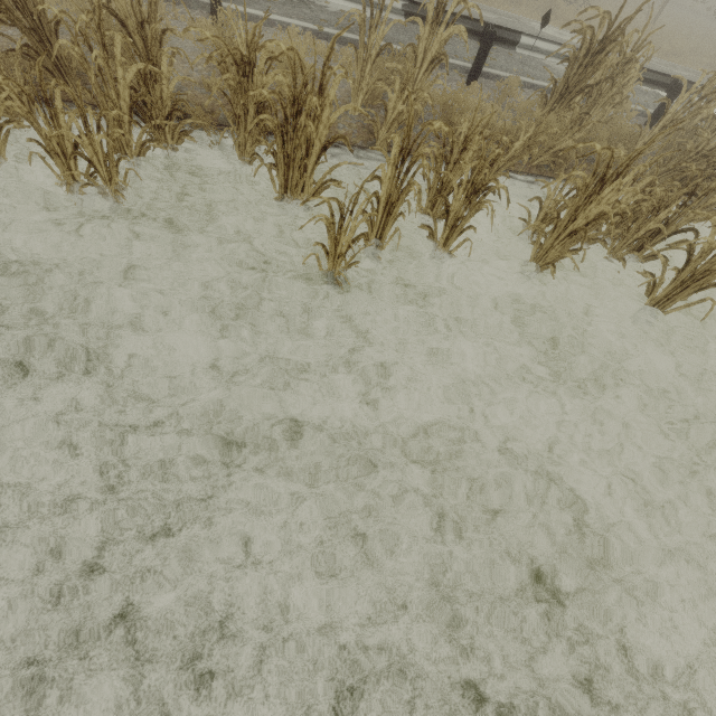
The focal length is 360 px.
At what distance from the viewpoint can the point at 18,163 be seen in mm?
4016

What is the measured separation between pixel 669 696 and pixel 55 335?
218 inches

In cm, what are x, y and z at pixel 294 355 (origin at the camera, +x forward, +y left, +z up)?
(351, 62, 3)

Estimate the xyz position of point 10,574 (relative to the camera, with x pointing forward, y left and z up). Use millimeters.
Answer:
(2152, 2088, -1301)

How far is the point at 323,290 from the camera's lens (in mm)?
3967

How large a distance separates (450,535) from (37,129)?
16.6 feet

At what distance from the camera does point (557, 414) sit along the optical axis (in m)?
3.86

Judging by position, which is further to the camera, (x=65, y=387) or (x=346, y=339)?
(x=346, y=339)

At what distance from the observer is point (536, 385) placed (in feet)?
13.2

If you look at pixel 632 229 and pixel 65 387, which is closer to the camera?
pixel 65 387

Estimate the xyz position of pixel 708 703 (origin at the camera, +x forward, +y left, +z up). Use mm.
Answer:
(2641, -2587, -2546)

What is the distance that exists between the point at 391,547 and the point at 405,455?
0.75 metres

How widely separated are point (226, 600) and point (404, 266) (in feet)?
12.8

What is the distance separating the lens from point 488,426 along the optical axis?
11.7ft

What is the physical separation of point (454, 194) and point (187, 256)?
9.93ft

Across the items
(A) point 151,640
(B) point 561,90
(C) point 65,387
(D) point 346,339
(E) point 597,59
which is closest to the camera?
(A) point 151,640

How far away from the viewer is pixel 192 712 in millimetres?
2016

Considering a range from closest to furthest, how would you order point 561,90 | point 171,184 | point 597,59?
point 171,184 → point 597,59 → point 561,90

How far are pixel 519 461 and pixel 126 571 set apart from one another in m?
3.25

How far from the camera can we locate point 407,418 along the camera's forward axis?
340 centimetres

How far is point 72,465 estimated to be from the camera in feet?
8.33

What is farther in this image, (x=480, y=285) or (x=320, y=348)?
(x=480, y=285)

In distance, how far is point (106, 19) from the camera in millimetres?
4090
